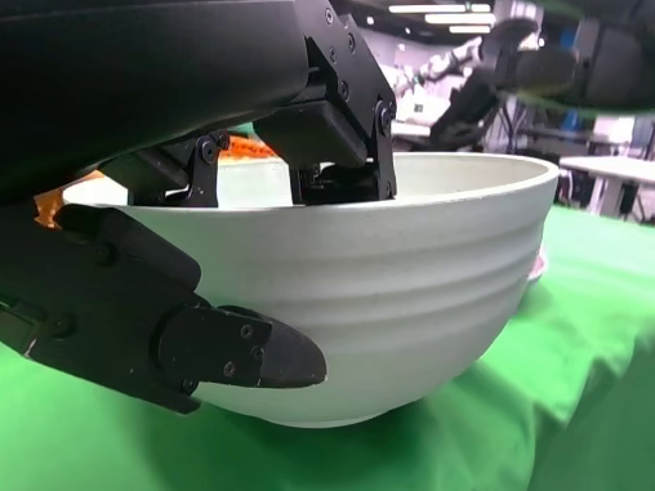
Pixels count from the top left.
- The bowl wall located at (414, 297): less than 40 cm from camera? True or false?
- True.
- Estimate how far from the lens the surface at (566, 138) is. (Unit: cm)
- About 366.5 cm.
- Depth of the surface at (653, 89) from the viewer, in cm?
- Somewhere near 31.0 cm.
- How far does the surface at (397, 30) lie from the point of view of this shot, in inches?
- I'd estimate 211.9 in.
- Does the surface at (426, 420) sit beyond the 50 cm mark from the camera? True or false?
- False.
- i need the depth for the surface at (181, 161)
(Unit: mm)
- That's 156 mm.
